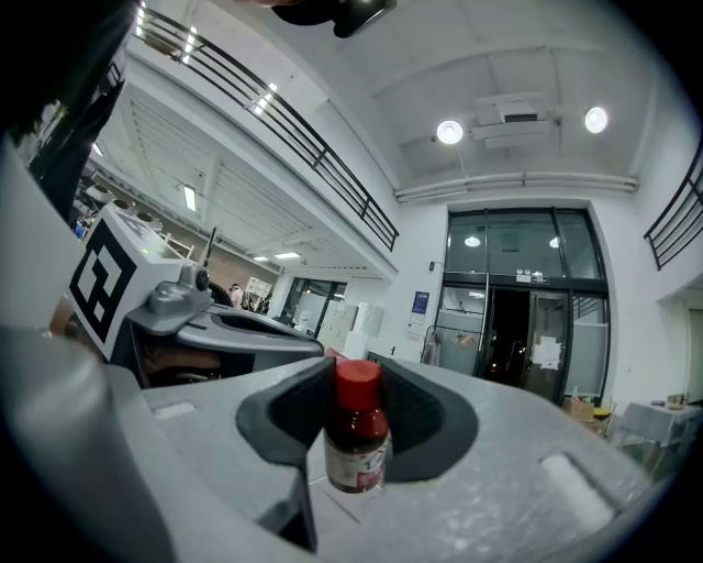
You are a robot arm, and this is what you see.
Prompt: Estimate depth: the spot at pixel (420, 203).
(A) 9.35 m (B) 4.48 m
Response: B

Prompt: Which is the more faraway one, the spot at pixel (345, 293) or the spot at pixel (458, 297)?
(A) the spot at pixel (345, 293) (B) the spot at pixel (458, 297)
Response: A

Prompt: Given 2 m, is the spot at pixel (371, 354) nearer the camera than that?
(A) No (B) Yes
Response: A

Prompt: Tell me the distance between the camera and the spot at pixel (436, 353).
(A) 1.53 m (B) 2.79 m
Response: B

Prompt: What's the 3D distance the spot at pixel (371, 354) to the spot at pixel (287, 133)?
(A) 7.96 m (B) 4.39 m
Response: B

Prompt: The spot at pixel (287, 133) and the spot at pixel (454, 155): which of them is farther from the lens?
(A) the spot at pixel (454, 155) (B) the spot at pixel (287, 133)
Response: A

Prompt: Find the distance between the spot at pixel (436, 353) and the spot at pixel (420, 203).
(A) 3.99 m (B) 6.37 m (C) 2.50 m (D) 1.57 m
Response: A

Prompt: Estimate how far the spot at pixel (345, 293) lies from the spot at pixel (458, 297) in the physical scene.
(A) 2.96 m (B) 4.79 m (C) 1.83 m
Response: A

